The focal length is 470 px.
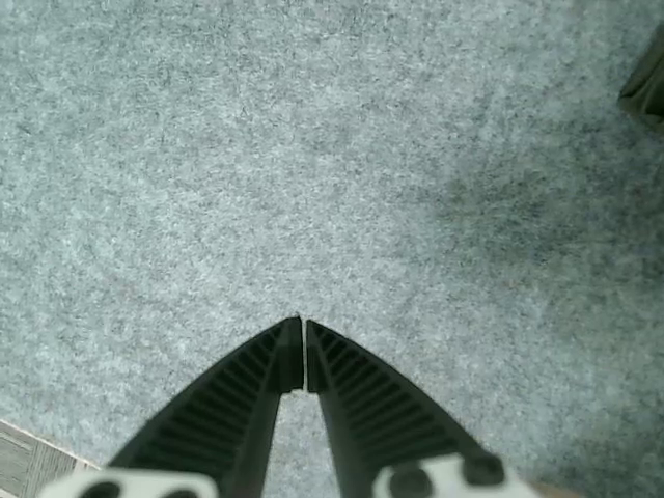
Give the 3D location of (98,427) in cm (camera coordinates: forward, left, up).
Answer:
(22.5, 10.7, -8.7)

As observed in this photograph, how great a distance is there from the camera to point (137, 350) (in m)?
0.212

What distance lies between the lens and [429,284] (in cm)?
19.0

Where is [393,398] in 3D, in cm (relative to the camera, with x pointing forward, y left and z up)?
(9.7, -1.4, -3.2)

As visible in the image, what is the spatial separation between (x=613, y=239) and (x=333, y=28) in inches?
5.14

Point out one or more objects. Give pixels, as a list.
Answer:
- olive shirt (648, 89)

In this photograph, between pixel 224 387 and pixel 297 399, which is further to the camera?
pixel 297 399

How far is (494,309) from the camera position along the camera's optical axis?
7.39 inches

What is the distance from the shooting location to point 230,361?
0.111m

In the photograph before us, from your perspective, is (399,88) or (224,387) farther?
(399,88)

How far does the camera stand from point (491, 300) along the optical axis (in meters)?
0.187

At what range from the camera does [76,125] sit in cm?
19.3

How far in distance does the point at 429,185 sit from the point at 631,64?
0.081m

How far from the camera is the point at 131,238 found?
0.202 meters

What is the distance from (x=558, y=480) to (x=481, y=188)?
0.437 ft

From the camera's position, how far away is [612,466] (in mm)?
203
